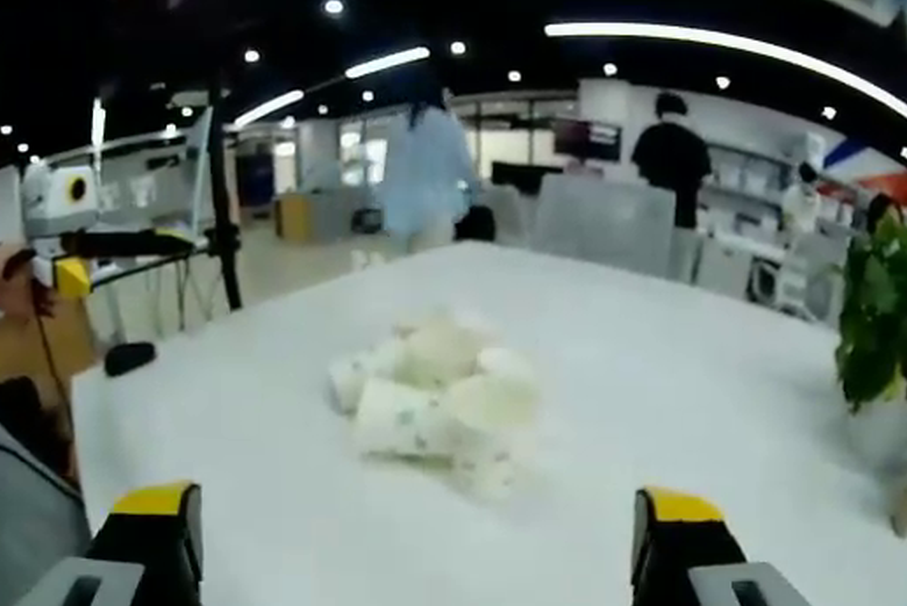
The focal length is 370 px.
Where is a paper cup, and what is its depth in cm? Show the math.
Pixel: (400, 418)
Endpoints: (402, 455), (409, 387)
Apparent span = sqrt((409 - 402)^2 + (455 - 387)^2) = 68 px
Actual span: about 5.9 cm
Depth = focal length * actual span / apparent span = 370 * 5.9 / 68 = 32.1 cm
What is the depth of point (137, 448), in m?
0.306
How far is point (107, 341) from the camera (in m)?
1.533
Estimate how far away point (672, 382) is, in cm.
41.0
